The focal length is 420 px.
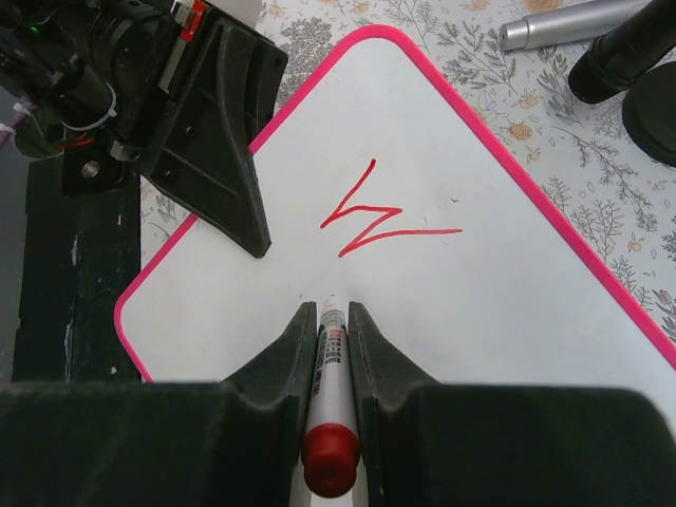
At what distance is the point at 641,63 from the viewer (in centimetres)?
31.5

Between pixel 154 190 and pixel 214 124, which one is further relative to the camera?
pixel 154 190

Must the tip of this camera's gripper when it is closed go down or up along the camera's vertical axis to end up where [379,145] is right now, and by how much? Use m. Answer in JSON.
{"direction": "up", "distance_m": 0.075}

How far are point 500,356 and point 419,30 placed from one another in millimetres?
396

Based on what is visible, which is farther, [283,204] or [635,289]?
[635,289]

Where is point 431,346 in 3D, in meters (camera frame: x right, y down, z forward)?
(0.047, 0.045, 0.210)

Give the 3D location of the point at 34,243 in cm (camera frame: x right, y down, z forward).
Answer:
(-31.0, -1.5, 41.9)

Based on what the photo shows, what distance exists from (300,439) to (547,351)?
0.151 metres

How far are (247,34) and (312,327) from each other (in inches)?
6.69

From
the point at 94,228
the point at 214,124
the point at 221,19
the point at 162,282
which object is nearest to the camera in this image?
the point at 221,19

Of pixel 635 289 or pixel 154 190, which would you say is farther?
pixel 154 190

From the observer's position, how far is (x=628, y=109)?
0.387 metres

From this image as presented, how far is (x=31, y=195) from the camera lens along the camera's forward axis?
43.9 centimetres

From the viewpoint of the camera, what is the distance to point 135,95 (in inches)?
8.79

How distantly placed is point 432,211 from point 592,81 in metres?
0.246

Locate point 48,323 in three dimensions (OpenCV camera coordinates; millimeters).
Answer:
(-274, 62, 387)

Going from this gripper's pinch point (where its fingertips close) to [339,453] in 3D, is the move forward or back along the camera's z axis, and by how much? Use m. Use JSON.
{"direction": "back", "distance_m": 0.078}

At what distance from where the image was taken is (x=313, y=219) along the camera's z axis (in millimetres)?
226

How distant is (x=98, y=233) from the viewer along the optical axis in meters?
0.415

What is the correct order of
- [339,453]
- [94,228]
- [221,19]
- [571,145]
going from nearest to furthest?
1. [339,453]
2. [221,19]
3. [571,145]
4. [94,228]

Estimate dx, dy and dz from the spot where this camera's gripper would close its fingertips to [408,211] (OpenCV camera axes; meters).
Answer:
(0.036, -0.042, 0.057)

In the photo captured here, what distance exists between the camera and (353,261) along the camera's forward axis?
22.0 centimetres

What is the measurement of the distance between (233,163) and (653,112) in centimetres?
38.4

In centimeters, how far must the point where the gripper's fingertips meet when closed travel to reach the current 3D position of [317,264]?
8.1

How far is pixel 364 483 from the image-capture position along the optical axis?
71 mm

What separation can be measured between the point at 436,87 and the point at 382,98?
26 mm

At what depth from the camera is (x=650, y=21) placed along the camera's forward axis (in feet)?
0.974
